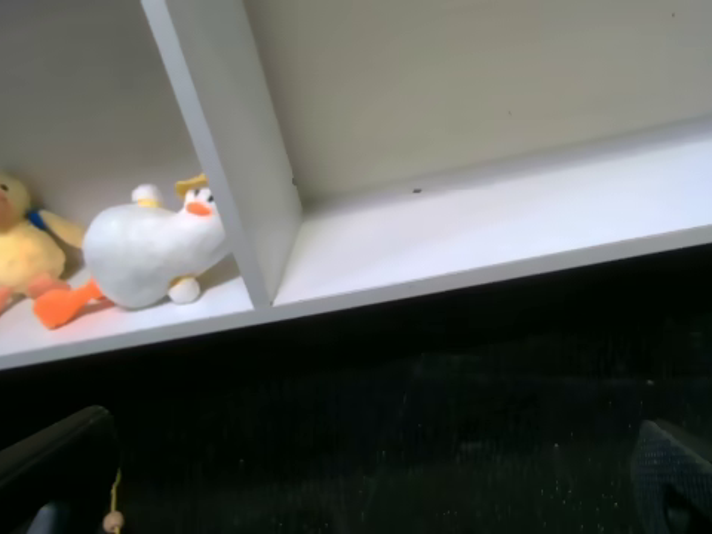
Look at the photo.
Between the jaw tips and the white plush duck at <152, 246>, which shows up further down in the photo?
The jaw tips
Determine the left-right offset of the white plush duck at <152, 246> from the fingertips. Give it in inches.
Left: 5.5 in
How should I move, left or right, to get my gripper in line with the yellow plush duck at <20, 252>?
Left
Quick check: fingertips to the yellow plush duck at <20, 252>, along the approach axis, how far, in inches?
11.8 in
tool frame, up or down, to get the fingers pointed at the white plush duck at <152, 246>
Down
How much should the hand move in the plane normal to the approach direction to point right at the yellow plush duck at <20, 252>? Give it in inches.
Left: 11.5 in, down: 4.4 in
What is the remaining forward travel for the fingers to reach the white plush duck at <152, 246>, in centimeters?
22.6 cm
